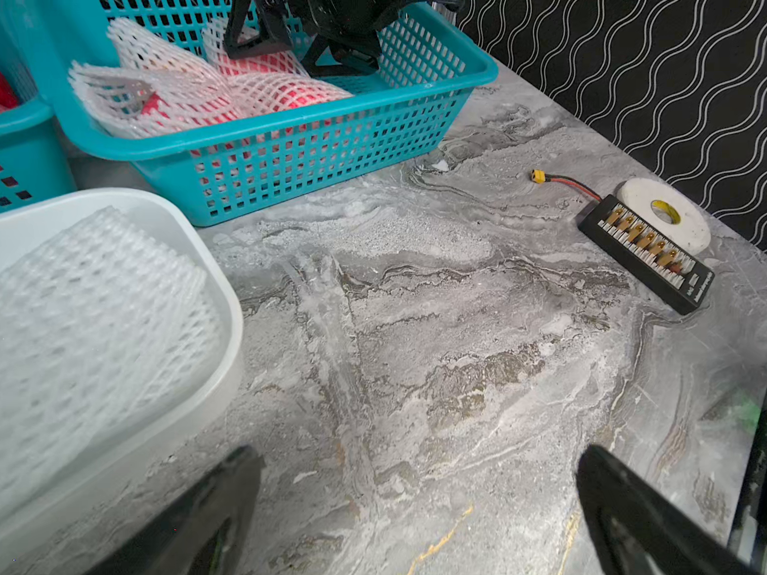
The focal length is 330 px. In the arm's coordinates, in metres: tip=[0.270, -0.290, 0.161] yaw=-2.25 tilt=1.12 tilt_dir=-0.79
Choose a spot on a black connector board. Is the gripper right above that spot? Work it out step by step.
Black connector board: at (645, 255)
Where the gripper would land: (372, 508)
Error right in the image ≈ 0.284 m
Error up in the image ≈ 0.224 m
Image right, in the arm's axes = (cos(yaw), sin(yaw)) = (cos(-2.25), sin(-2.25)) = (-0.628, -0.778)
Image up, in the arm's axes = (-sin(yaw), cos(yaw)) = (0.778, -0.628)
Move = error right × image right + error up × image up = 0.284 × (-0.628, -0.778) + 0.224 × (0.778, -0.628) = (-0.004, -0.362) m
New position = tip + move = (0.270, -0.290) + (-0.004, -0.362) = (0.266, -0.652) m
Length of the move = √((-0.004)² + (-0.362)²) = 0.362 m
Lined up (within 0.02 m)? 0.362 ≥ 0.02, so no
